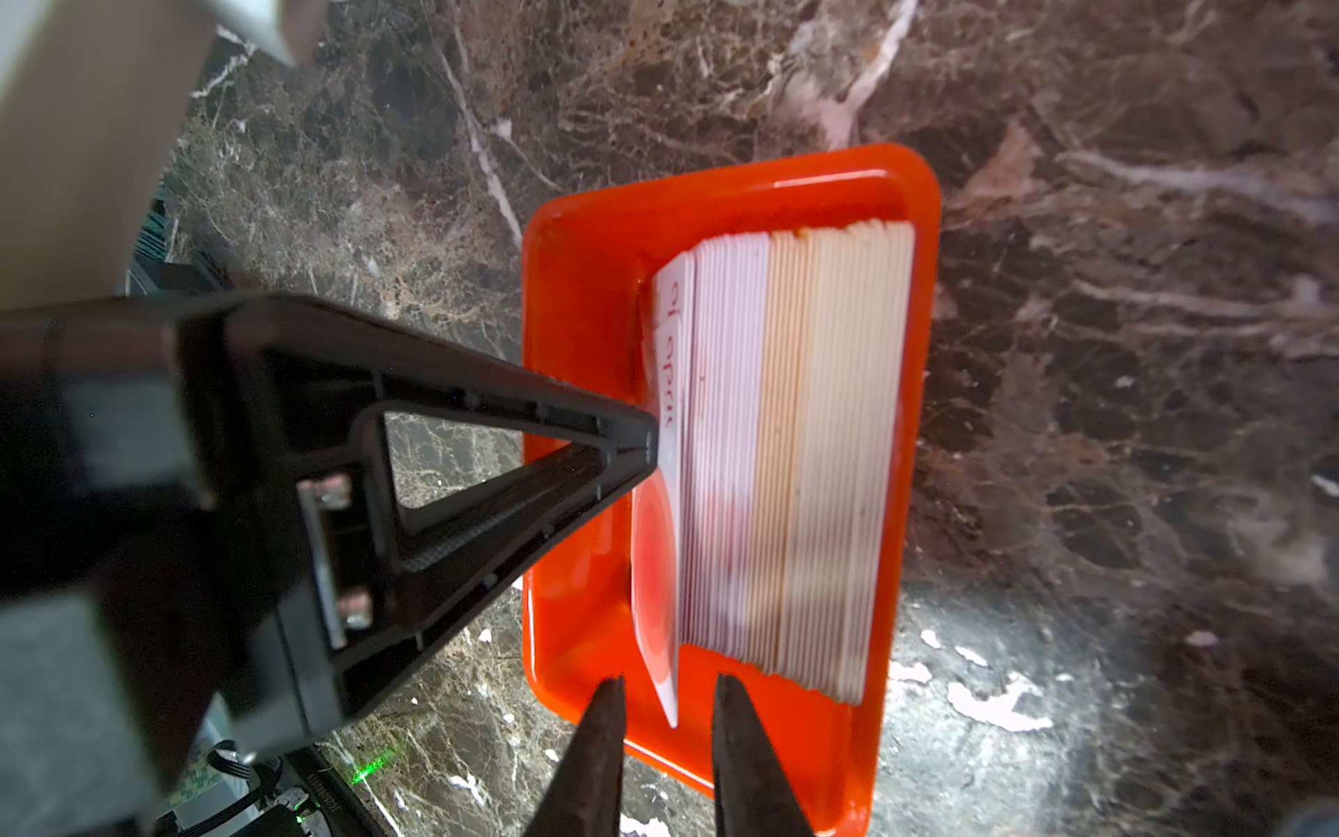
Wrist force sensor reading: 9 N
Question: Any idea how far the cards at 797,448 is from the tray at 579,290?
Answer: 7.5 cm.

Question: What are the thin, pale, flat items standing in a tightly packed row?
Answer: They look like a stack of cards.

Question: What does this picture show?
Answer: A black gripper reaches over a red-orange plastic tray holding a row of thin, pale cards on a dark marbled surface.

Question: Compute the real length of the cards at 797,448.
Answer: 8.4 cm.

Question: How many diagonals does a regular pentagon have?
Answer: A regular pentagon has five diagonals.

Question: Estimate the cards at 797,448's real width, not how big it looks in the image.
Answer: 5.1 cm.

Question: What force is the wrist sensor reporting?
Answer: 9 N

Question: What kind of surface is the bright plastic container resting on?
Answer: A dark, marble-patterned surface

